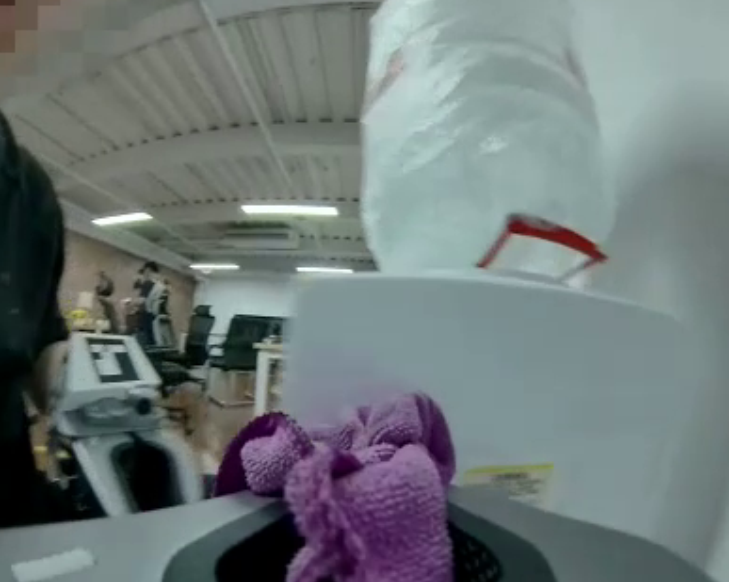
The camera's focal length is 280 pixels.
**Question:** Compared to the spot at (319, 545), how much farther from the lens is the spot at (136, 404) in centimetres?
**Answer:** 14.4 cm.

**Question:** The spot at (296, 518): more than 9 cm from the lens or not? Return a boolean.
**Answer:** False

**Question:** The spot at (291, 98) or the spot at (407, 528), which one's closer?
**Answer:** The spot at (407, 528).

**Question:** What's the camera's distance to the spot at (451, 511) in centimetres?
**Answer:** 6.5 cm.

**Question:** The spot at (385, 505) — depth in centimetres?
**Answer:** 6.0 cm.

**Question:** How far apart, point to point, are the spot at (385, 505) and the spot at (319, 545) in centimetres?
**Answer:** 2.0 cm.

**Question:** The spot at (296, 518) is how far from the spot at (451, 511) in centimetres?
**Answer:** 4.4 cm.

